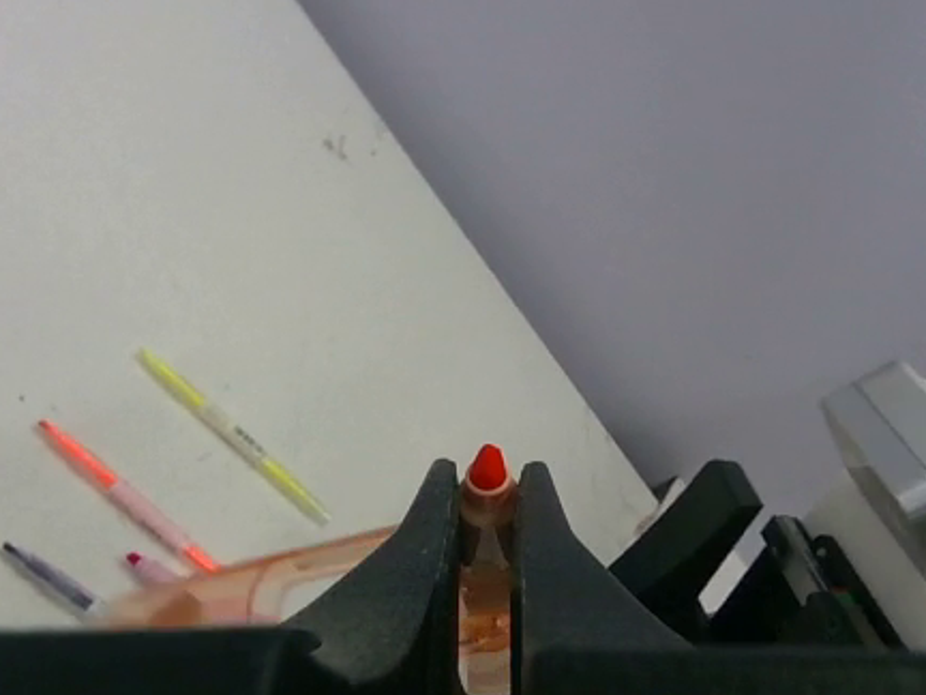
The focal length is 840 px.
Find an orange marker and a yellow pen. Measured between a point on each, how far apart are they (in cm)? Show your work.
Orange marker: pixel (123, 494), depth ≈ 41.2 cm
Yellow pen: pixel (170, 380), depth ≈ 46.7 cm
Gap across the image ≈ 5.6 cm
Depth gap = 46.7 − 41.2 = 5.5 cm
Total distance = √(gap across the image² + depth gap²) = √(5.6² + 5.5²) = 7.8 cm
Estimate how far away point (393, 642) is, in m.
0.08
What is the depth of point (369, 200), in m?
0.71
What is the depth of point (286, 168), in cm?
64.8
